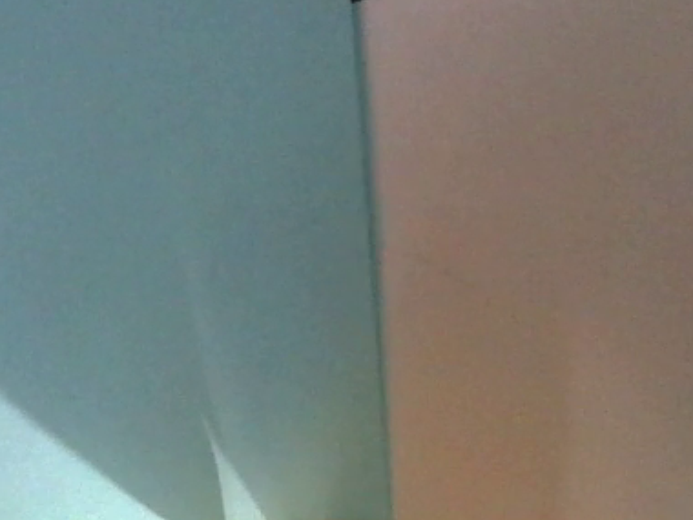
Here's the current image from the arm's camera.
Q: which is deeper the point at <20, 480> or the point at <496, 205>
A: The point at <20, 480>
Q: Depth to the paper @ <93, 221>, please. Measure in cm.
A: 8.8 centimetres
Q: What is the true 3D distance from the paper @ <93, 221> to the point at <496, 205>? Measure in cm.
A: 4.9 centimetres
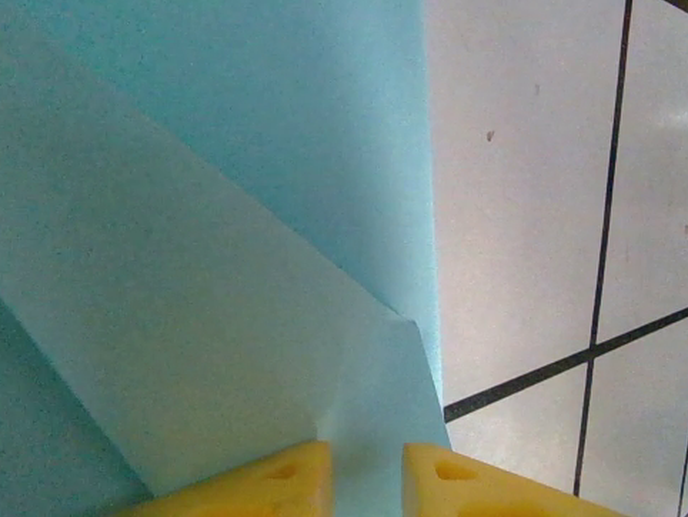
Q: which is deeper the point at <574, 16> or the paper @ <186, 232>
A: The point at <574, 16>
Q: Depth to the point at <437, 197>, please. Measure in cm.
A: 10.5 centimetres
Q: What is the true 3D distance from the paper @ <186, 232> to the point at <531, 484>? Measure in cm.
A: 5.6 centimetres
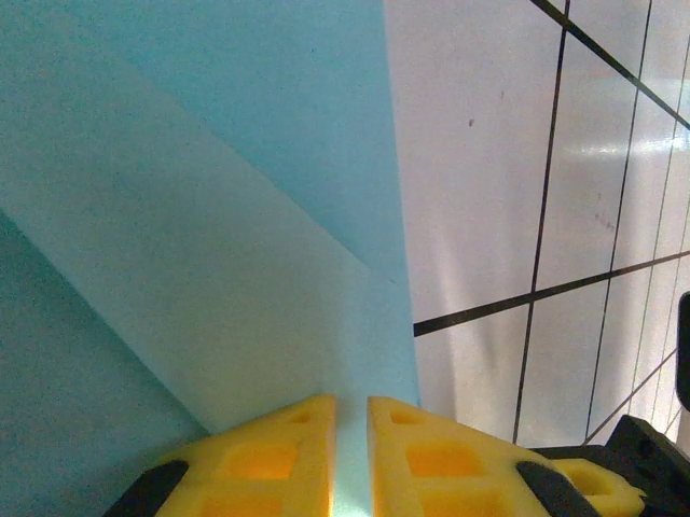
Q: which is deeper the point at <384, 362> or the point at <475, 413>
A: The point at <475, 413>
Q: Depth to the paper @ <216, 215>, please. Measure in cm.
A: 7.1 centimetres
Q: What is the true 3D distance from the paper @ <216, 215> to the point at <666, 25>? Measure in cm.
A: 28.9 centimetres
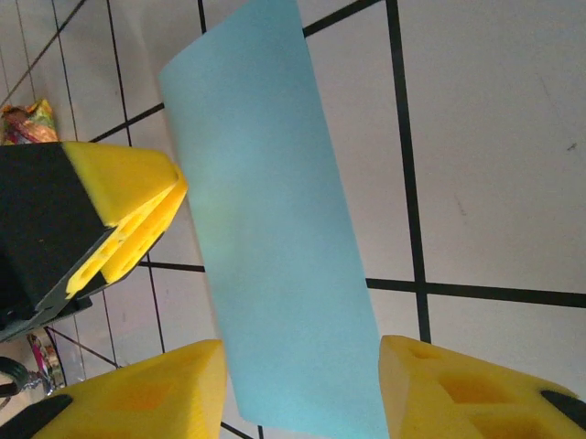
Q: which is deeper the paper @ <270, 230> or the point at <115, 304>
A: The point at <115, 304>
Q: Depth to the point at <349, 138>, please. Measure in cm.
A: 13.6 centimetres
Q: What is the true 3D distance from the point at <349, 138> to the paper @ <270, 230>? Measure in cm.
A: 5.9 centimetres
